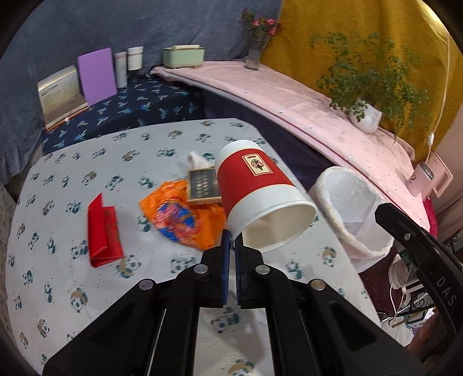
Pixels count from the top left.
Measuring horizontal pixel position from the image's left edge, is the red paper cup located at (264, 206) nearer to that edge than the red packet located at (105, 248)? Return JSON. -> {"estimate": "no"}
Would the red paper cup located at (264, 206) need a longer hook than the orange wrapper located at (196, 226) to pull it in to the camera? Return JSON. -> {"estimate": "no"}
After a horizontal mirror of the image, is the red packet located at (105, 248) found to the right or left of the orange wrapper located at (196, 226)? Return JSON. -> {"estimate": "right"}
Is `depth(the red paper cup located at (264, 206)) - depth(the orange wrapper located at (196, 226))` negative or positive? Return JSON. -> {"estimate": "negative"}
